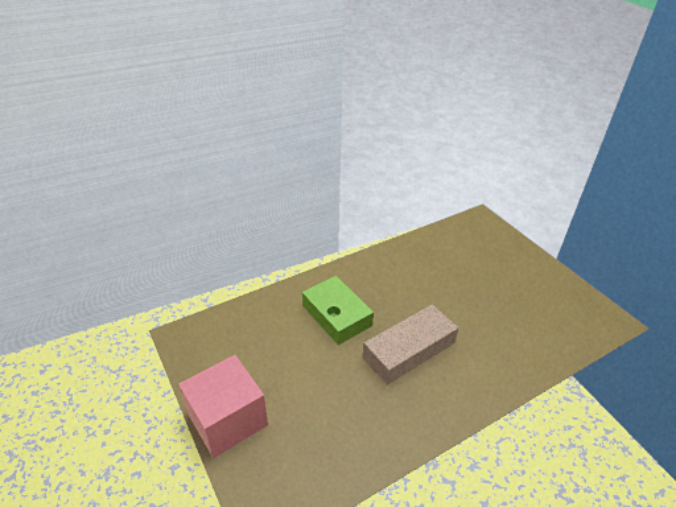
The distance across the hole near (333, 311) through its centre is 1.7 cm.
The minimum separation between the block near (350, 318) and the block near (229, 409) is 12.1 cm.
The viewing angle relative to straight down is 49°.
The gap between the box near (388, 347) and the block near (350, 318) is 3.2 cm.
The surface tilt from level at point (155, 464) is 0°.
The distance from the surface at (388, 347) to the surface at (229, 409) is 18.8 cm.
